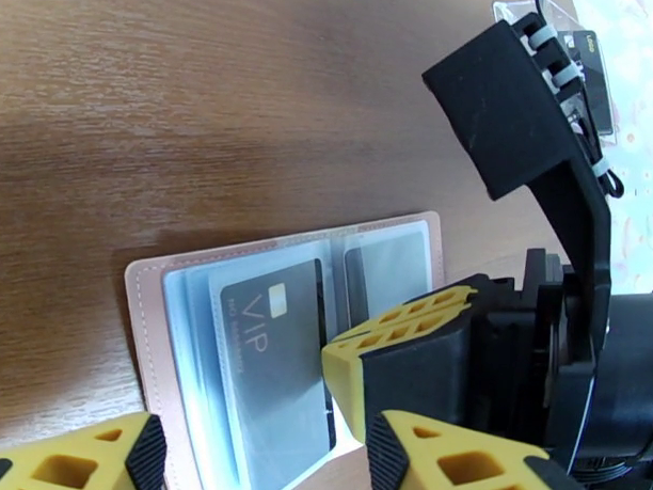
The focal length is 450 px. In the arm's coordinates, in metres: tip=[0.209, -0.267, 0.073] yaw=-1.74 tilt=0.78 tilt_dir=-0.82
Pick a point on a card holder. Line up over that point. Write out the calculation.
Card holder: at (223, 399)
Where the gripper would land: (185, 368)
Offset right in the image ~ 0.014 m
Offset up in the image ~ -0.013 m
Image right, in the arm's axes = (cos(yaw), sin(yaw)) = (cos(-1.74), sin(-1.74)) = (-0.168, -0.986)
Image up, in the arm's axes = (-sin(yaw), cos(yaw)) = (0.986, -0.168)
Move = offset right * image right + offset up * image up = 0.014 * (-0.168, -0.986) + (-0.013) * (0.986, -0.168) = (-0.015, -0.012) m
Target = tip + move = (0.209, -0.267) + (-0.015, -0.012) = (0.194, -0.279) m
Length of the move = sqrt((-0.015)**2 + (-0.012)**2) = 0.019 m
Already lined up (within 0.02 m)? 0.019 < 0.02, so yes
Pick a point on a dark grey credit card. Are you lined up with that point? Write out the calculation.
Dark grey credit card: at (273, 311)
Where the gripper would land: (185, 368)
Offset right in the image ~ 0.033 m
Offset up in the image ~ 0.019 m
Image right, in the arm's axes = (cos(yaw), sin(yaw)) = (cos(-1.74), sin(-1.74)) = (-0.168, -0.986)
Image up, in the arm's axes = (-sin(yaw), cos(yaw)) = (0.986, -0.168)
Move = offset right * image right + offset up * image up = 0.033 * (-0.168, -0.986) + 0.019 * (0.986, -0.168) = (0.013, -0.036) m
Target = tip + move = (0.209, -0.267) + (0.013, -0.036) = (0.222, -0.303) m
Length of the move = sqrt(0.013**2 + (-0.036)**2) = 0.038 m
Lined up (within 0.02 m)? 0.038 >= 0.02, so no
